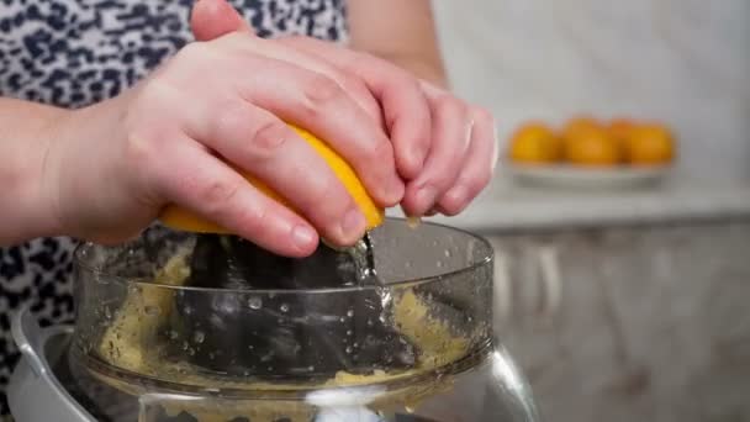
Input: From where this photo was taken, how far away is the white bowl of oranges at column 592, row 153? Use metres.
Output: 1.87m.
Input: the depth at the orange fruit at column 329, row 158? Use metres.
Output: It's 0.60m away.
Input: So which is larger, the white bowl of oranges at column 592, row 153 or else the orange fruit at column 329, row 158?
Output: The white bowl of oranges, I'd say.
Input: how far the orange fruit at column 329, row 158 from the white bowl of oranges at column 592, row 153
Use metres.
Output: Somewhere around 1.31m.
